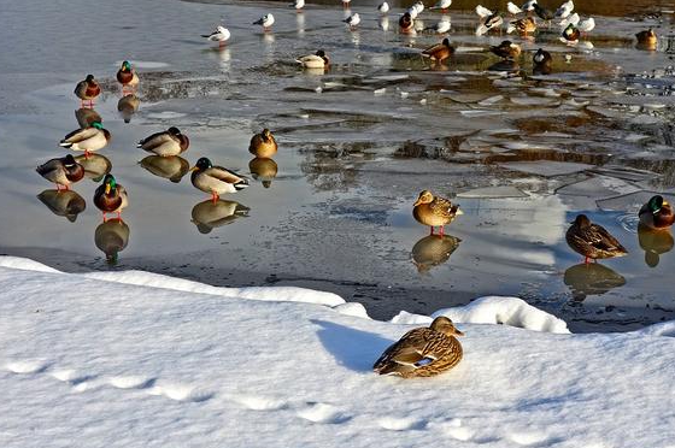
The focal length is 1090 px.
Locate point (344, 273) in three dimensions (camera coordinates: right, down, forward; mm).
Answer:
(55, 416, 9052)

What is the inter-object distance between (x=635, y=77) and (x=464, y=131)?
5.53 m

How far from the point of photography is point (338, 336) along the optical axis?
711cm

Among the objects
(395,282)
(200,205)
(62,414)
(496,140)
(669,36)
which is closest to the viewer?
(62,414)

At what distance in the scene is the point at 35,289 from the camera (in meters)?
7.82

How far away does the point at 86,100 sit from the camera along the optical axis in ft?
51.7

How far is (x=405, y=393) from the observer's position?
6.24 metres

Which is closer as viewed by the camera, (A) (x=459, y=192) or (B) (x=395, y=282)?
(B) (x=395, y=282)

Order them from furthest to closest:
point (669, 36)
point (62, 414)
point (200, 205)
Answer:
point (669, 36)
point (200, 205)
point (62, 414)

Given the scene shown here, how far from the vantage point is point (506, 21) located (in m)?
26.4

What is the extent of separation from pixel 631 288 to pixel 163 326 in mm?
3988

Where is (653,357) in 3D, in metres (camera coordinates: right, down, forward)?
(1.98, 0.83, 6.81)

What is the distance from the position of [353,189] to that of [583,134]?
13.0ft

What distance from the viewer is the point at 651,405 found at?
611 cm

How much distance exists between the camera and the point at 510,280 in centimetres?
899

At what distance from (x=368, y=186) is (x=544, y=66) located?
8.69 m

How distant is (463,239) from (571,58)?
11655 millimetres

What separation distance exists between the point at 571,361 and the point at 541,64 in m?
13.2

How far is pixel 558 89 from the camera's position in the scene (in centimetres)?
1722

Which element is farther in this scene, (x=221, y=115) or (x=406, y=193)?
(x=221, y=115)

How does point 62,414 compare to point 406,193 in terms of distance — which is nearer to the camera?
point 62,414

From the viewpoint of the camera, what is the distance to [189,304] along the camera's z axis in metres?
7.64

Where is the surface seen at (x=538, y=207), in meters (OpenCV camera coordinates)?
(2.00, -0.16, 10.85)
